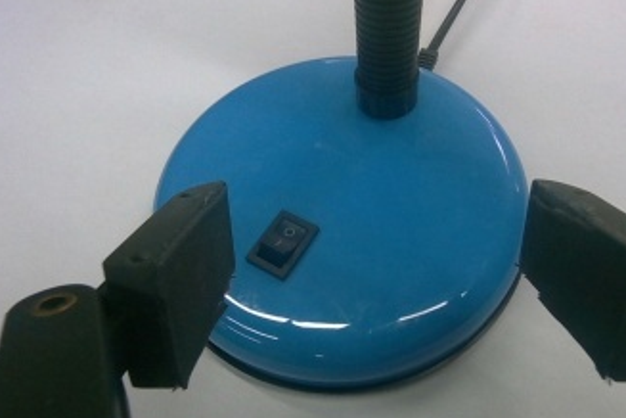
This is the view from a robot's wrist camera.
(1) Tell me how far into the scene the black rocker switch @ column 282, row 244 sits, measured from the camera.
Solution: I'd estimate 13.4 cm.
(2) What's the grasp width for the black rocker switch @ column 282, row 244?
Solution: roughly 1.5 cm
